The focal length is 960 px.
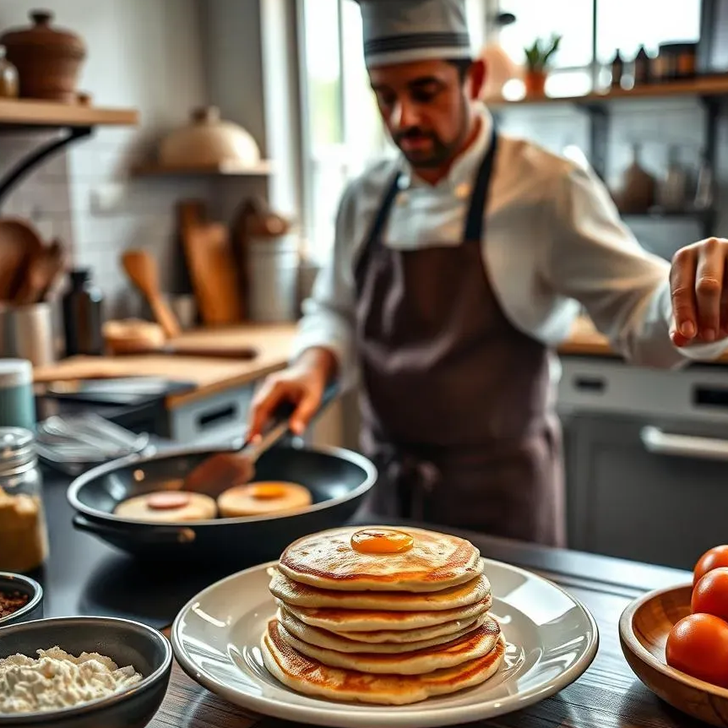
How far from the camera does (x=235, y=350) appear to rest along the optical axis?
9.72 ft

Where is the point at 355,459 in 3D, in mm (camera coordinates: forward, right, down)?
(1406, -13, 141)

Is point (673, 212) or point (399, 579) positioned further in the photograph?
point (673, 212)

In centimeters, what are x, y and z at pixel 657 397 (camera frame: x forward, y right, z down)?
(281, 86, 10)

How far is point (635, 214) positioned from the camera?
11.2 ft

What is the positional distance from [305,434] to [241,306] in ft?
2.68

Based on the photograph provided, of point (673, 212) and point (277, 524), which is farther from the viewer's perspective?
point (673, 212)

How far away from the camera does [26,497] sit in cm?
119

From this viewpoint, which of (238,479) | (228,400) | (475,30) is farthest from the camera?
(475,30)

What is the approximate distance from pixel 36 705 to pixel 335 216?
4.92ft

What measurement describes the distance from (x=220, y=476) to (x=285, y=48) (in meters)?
2.65

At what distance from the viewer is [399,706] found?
758mm

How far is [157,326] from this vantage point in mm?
3177

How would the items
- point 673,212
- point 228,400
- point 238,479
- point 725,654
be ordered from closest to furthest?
1. point 725,654
2. point 238,479
3. point 228,400
4. point 673,212

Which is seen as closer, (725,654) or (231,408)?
(725,654)

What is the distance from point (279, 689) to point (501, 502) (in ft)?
3.63

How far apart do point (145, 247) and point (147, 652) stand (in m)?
2.80

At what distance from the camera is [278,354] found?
3.03 metres

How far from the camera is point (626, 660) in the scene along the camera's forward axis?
2.91 feet

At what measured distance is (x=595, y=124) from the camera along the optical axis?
3.56 m

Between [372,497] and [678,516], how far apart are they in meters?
1.25

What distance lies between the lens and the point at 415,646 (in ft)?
2.60

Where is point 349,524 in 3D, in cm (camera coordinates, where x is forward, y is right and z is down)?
(137, -2, 23)
